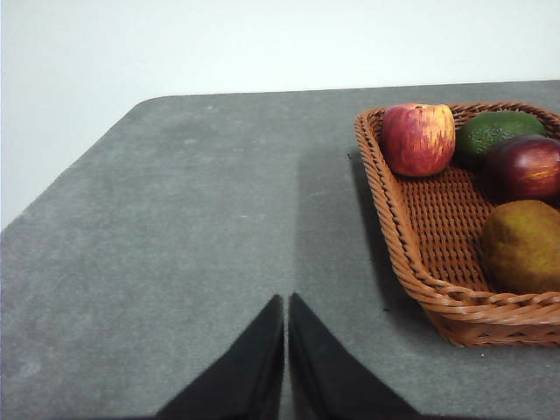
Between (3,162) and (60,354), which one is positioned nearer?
(60,354)

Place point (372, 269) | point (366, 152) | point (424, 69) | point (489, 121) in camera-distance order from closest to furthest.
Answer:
point (372, 269), point (366, 152), point (489, 121), point (424, 69)

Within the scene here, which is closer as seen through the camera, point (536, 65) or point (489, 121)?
point (489, 121)

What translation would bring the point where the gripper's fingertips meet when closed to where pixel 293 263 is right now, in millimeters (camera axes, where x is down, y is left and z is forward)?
(12, -4, 190)

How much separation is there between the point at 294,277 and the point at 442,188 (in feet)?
0.583

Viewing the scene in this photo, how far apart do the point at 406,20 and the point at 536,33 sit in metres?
0.221

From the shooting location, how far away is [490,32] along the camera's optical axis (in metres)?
0.657

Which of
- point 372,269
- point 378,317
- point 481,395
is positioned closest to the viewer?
point 481,395

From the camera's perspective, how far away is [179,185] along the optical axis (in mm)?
428

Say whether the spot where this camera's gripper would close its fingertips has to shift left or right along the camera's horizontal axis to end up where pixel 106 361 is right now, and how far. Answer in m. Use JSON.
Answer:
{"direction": "left", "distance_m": 0.111}

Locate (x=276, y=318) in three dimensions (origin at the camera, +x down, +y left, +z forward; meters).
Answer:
(0.028, 0.003, 0.104)

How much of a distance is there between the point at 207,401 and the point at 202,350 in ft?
0.619

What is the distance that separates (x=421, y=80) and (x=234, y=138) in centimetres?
37.4

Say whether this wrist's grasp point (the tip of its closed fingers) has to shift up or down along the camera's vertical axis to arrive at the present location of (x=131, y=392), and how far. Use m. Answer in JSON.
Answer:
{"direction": "down", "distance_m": 0.073}

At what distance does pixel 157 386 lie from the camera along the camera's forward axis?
0.229 meters

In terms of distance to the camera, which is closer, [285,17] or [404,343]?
[404,343]

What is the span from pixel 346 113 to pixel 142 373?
1.542 ft

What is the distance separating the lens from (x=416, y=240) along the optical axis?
1.032 ft

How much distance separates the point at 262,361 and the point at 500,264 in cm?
22.0

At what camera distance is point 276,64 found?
684mm

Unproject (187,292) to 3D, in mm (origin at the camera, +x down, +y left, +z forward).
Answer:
(60, 72, 291)

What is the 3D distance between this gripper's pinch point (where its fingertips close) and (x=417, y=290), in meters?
0.106

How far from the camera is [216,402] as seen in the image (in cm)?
7.0

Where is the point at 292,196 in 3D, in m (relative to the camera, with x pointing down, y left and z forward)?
(-0.014, -0.006, 0.399)

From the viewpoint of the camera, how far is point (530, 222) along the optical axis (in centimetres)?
24.8

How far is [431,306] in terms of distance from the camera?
0.201 meters

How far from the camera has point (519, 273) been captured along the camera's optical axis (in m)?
0.238
